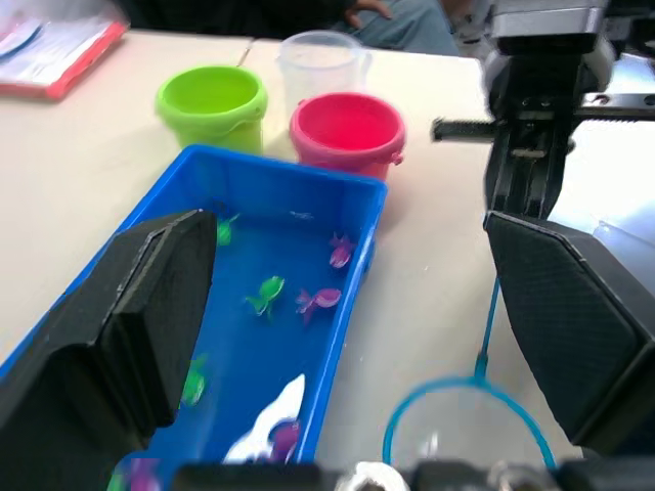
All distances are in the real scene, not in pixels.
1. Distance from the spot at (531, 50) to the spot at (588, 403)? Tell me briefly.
They're about 7.3 inches apart.
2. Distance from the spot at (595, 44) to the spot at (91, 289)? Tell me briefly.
They're about 8.8 inches apart.
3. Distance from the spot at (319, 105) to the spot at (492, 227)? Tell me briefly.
They're about 12.8 inches apart.
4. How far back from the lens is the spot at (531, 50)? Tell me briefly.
The camera is 7.6 inches from the spot at (531, 50).
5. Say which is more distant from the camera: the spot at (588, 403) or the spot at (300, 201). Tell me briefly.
The spot at (300, 201) is the farther one.
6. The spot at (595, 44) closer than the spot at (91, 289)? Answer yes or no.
No.
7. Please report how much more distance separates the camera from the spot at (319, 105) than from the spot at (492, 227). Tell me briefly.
The spot at (319, 105) is farther by 11.6 inches.
